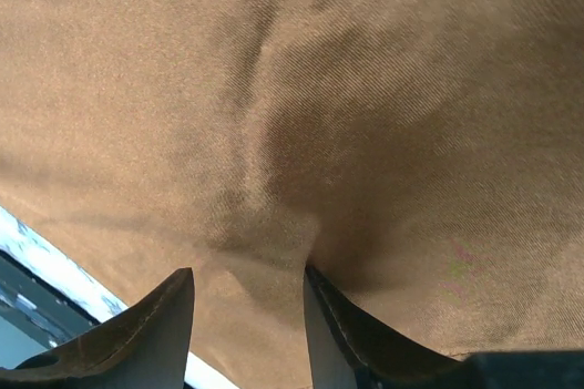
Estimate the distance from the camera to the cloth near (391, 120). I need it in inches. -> It's 3.8 inches away.
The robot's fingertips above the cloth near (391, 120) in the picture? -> No.
